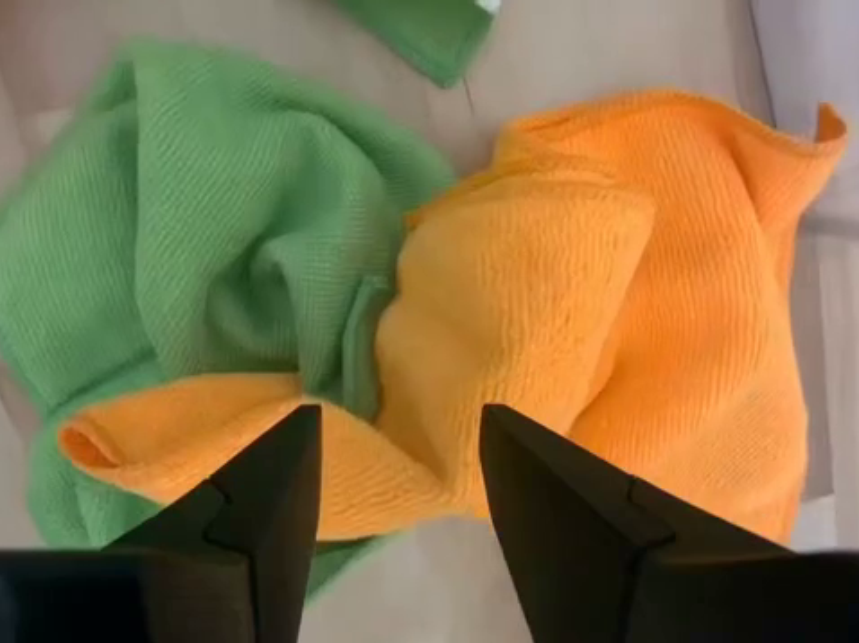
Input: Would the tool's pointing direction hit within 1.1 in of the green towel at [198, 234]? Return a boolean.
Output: false
